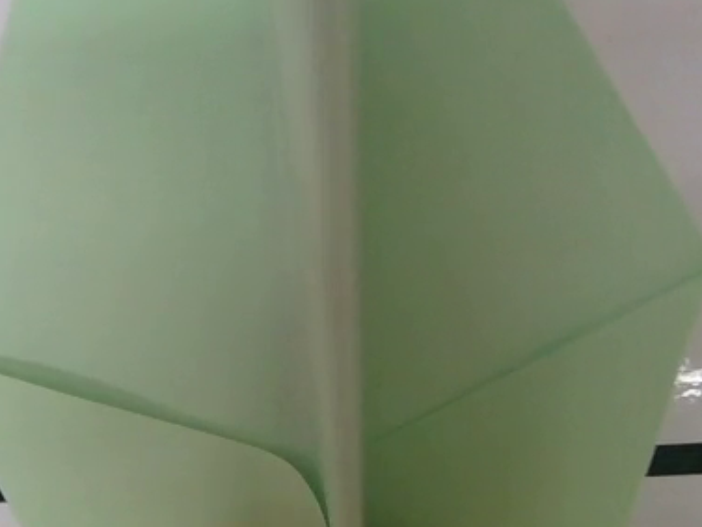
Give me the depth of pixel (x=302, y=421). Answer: 93 millimeters
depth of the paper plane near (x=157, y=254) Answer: 96 millimeters
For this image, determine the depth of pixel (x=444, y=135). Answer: 93 millimeters
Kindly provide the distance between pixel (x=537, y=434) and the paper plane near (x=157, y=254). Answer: 54 millimeters
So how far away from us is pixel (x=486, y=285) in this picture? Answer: 91 millimeters
